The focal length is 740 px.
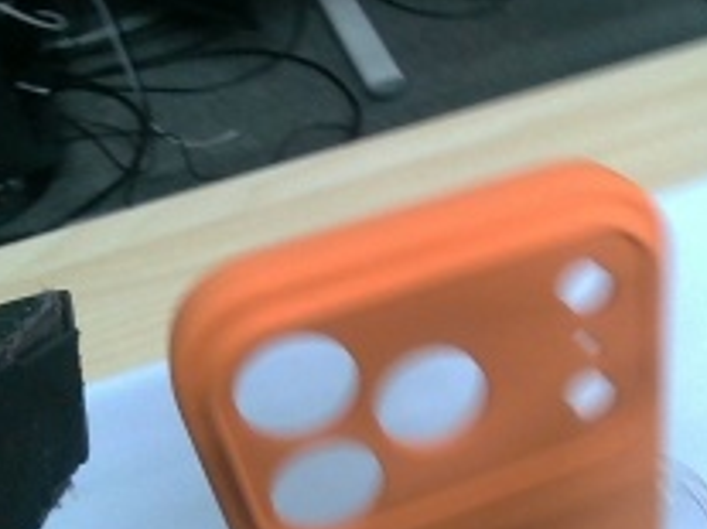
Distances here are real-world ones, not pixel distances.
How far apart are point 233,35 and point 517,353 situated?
59.84 inches

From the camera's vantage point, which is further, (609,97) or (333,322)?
(609,97)

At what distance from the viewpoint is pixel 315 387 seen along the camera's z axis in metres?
0.248

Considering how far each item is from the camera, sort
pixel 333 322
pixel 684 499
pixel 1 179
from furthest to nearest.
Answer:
pixel 1 179, pixel 684 499, pixel 333 322

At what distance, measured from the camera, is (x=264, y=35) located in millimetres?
1513

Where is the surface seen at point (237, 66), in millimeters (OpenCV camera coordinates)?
(-226, -389, 1459)

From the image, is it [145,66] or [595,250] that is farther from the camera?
[145,66]

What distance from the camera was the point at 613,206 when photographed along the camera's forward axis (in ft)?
0.333

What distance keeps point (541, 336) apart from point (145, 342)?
22.0 centimetres

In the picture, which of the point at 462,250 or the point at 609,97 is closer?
the point at 462,250

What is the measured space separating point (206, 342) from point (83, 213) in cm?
123.5

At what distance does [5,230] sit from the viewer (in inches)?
48.85

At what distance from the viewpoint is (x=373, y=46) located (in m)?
1.406

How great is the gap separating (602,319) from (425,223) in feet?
0.105

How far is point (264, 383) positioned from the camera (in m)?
0.250

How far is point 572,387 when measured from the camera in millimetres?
113

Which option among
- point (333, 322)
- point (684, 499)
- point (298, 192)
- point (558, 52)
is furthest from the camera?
point (558, 52)

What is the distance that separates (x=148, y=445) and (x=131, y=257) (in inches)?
4.08

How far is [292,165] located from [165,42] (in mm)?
1290

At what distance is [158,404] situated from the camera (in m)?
0.257

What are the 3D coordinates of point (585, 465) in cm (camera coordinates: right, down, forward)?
(3.9, 3.4, 12.2)

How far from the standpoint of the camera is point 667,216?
28.3 centimetres

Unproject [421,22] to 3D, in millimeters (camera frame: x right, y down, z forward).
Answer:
(140, -493, 1500)
